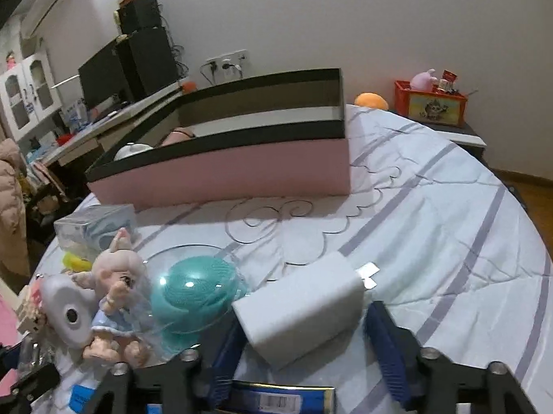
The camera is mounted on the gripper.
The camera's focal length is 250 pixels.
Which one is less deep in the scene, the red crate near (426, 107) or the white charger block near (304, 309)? The white charger block is closer to the camera.
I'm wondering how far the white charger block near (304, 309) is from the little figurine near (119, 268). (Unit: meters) It's about 0.112 meters.
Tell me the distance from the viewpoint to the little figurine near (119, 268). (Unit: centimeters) Roughly 11.6 centimeters from the viewpoint.
